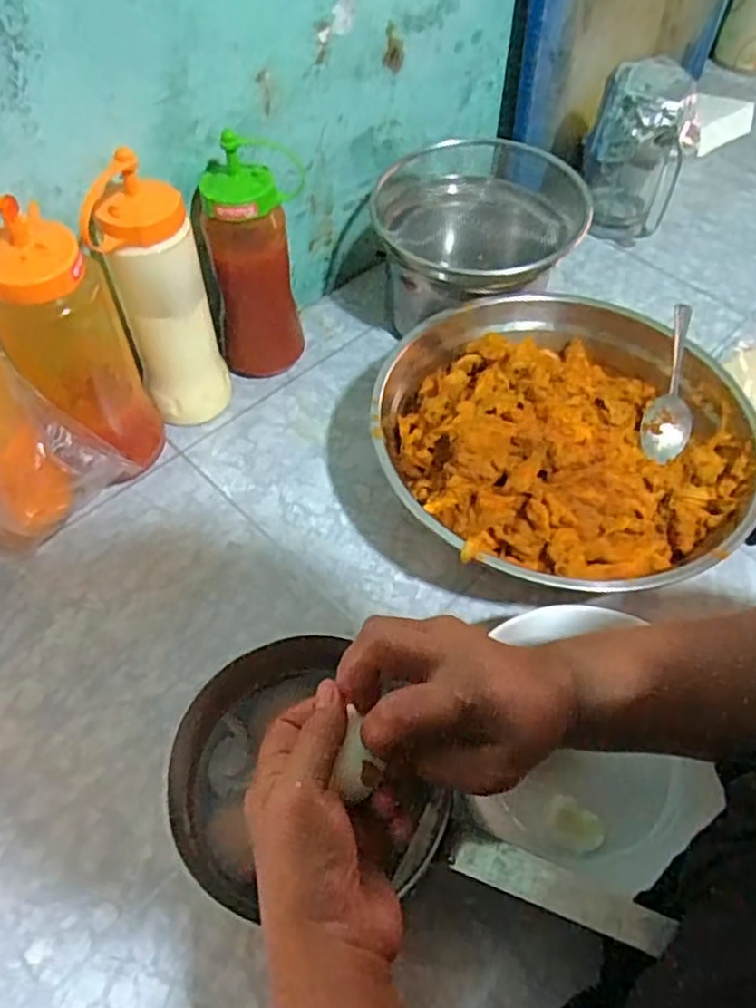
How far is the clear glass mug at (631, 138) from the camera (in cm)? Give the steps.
Edges: (665, 56), (604, 237)
True span across the line of sight ~ 20.9 cm
Span in pixels = sqrt((665 - 604)**2 + (237 - 56)**2) = 191 px
Focal length ~ 680 px
Depth = focal length * true span / span in pixels = 680 * 20.9 / 191 = 74.4 cm
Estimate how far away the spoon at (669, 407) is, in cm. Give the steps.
Edges: (676, 304), (676, 457)
True span across the line of sight ~ 12.4 cm
Span in pixels = 457 - 304 = 153 px
Depth = focal length * true span / span in pixels = 680 * 12.4 / 153 = 55.1 cm
